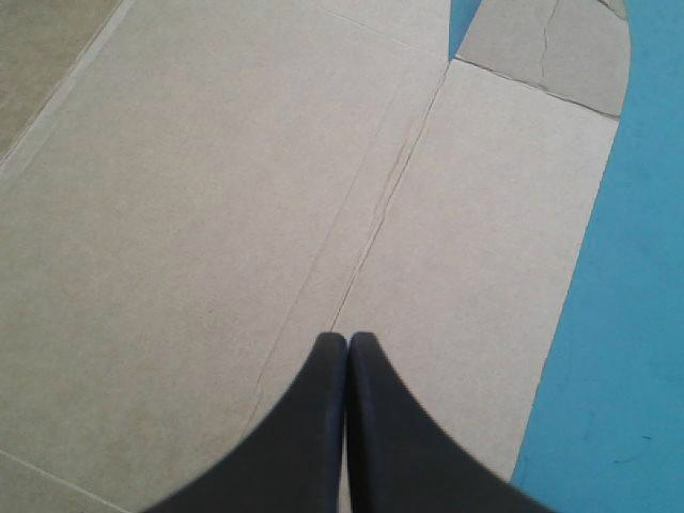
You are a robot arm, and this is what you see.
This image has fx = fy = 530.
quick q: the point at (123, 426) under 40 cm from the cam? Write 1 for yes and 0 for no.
1
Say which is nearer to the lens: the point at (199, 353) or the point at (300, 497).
point at (300, 497)
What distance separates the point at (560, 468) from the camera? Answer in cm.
23.6
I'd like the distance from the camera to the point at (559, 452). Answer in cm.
23.8
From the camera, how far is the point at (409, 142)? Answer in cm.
28.8
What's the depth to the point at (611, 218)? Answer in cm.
27.7
